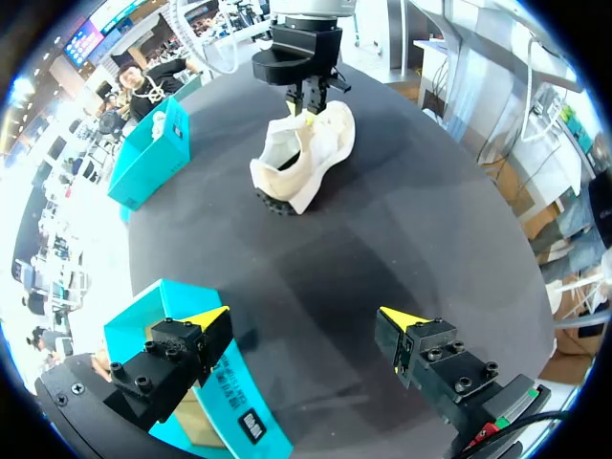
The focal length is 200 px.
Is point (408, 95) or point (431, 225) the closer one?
point (431, 225)

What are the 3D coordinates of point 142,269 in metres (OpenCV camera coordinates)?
(-0.464, 0.100, 0.435)

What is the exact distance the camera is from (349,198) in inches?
14.38

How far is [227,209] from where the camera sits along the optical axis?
42.0 centimetres

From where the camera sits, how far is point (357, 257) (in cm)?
32.7

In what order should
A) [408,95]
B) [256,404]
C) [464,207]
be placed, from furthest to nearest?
[408,95] > [464,207] > [256,404]

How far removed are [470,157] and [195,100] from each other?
1.089 metres

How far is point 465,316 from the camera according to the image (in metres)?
0.246

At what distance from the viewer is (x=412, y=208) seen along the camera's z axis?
331 mm

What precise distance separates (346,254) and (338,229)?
0.048m

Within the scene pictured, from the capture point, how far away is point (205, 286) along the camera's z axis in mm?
371

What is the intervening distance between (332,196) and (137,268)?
57.8 centimetres

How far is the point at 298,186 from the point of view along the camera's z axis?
0.344m

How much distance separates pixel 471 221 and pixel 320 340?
35.8cm

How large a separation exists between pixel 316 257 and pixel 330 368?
19.2cm

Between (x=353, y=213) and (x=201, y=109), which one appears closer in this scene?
(x=353, y=213)

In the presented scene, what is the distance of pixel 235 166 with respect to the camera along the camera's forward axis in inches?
18.11

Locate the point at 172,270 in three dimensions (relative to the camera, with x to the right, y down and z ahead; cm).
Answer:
(-31.4, 8.6, 40.4)

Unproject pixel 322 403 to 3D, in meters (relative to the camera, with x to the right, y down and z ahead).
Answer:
(0.031, 0.286, 0.253)

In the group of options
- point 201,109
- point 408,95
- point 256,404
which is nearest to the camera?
point 256,404

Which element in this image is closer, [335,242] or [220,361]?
[220,361]

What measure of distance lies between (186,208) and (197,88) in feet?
3.706

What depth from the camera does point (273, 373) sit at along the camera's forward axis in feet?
0.946
